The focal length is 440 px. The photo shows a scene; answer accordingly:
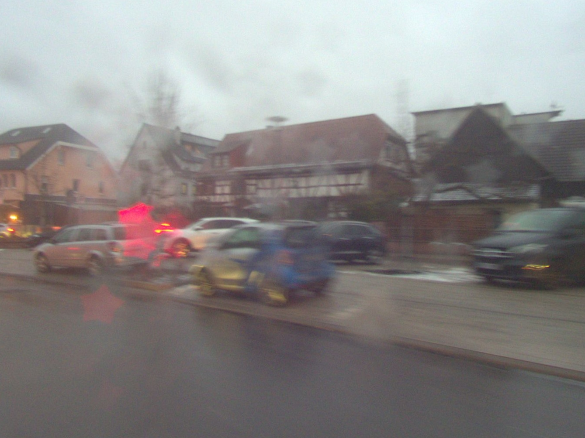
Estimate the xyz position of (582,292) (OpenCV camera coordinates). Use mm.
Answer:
(5659, 1393, 8425)

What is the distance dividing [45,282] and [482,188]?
2357cm

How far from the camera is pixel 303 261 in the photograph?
26.6 feet

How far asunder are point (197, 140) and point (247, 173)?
2638 centimetres

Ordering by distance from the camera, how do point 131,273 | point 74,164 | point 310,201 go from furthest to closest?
point 74,164
point 310,201
point 131,273

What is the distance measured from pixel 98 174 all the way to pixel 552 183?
146ft

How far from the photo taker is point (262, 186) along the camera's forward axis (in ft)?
124

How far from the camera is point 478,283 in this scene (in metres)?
9.80

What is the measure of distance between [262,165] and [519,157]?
20.3 m

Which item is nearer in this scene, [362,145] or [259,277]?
[259,277]

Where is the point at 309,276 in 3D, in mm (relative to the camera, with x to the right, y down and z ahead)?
(316, 1046, 8141)

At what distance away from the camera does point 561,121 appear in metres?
35.4

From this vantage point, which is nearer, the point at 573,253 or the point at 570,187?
the point at 573,253

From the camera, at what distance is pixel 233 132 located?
45917mm

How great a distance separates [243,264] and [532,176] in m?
19.6

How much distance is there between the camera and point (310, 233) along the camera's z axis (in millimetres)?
8623

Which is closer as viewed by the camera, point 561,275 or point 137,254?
point 561,275

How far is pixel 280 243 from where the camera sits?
8.00m

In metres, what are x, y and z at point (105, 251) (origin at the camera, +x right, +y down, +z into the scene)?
(-5.12, 0.86, 12.07)

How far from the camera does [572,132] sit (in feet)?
112

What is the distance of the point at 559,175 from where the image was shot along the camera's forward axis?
31951 mm

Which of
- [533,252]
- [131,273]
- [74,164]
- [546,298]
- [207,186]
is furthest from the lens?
[74,164]

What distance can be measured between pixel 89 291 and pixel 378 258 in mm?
9313
